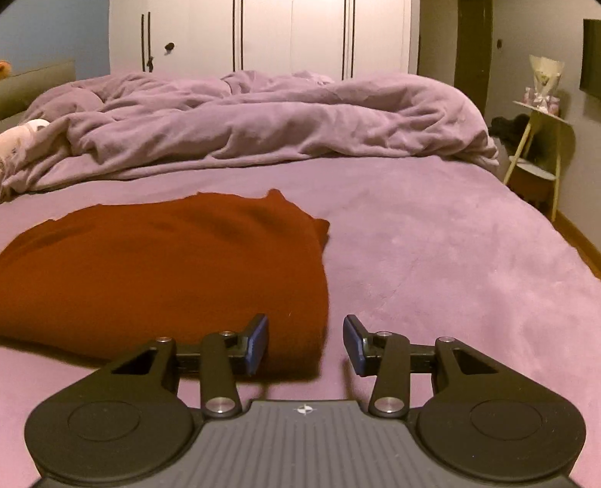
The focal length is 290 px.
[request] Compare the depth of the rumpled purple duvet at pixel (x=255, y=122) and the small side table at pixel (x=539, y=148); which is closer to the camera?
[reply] Between the rumpled purple duvet at pixel (x=255, y=122) and the small side table at pixel (x=539, y=148), the one that comes first in depth is the rumpled purple duvet.
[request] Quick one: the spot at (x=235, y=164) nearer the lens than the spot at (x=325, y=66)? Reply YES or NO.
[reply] YES
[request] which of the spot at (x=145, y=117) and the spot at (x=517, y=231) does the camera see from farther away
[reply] Checking the spot at (x=145, y=117) against the spot at (x=517, y=231), the farther from the camera turns out to be the spot at (x=145, y=117).
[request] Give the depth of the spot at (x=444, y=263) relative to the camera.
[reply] Seen from the camera, the spot at (x=444, y=263) lies at a depth of 0.260 m.
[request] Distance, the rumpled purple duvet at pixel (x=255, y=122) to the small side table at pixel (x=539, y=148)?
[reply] Measured point to point, the rumpled purple duvet at pixel (x=255, y=122) and the small side table at pixel (x=539, y=148) are 2.280 m apart.
